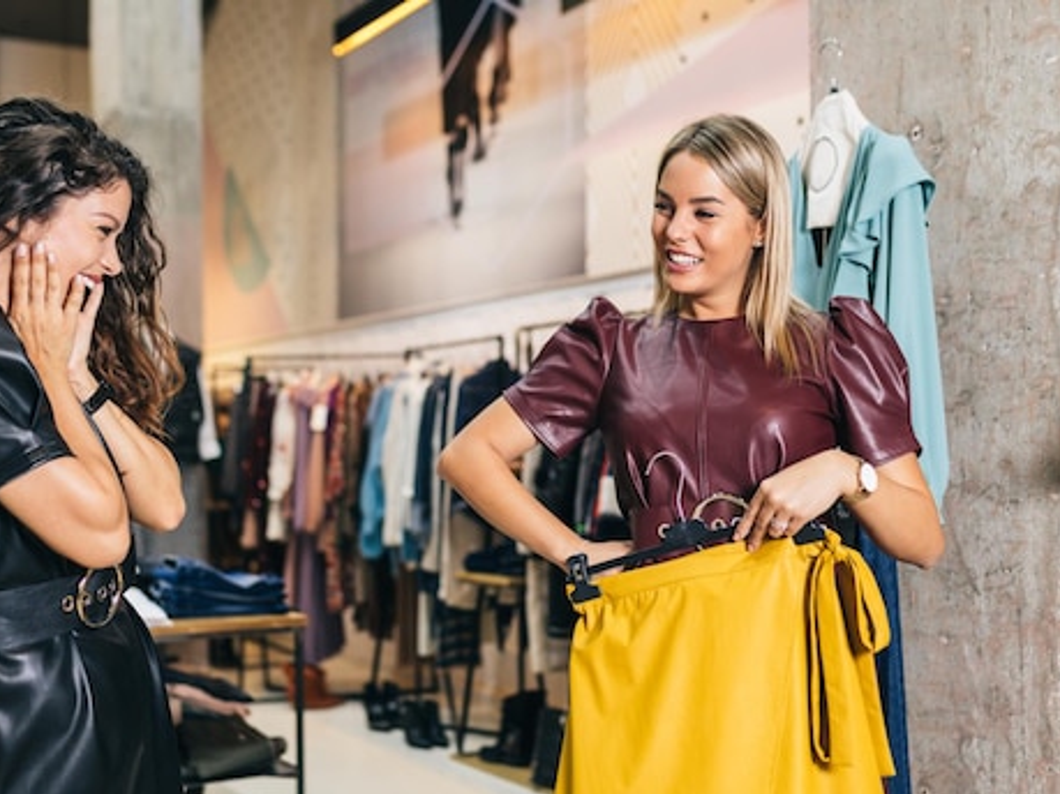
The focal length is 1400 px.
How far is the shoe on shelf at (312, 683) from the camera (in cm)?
714.5
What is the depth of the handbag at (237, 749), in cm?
367.2
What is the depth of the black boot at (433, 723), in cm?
618.9
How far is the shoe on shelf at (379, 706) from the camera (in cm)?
663.7
